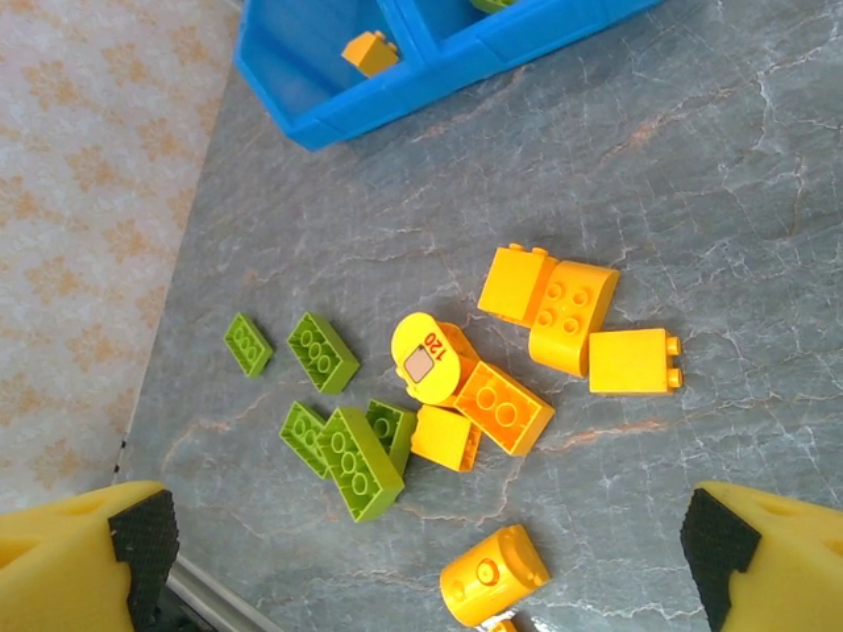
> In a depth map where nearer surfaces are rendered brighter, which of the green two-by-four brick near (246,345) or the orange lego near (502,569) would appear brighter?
The orange lego
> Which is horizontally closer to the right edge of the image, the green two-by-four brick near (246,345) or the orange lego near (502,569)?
The orange lego
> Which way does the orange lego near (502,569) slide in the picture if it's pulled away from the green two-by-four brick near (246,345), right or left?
Right
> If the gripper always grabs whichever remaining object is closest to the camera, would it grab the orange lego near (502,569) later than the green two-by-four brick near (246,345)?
No
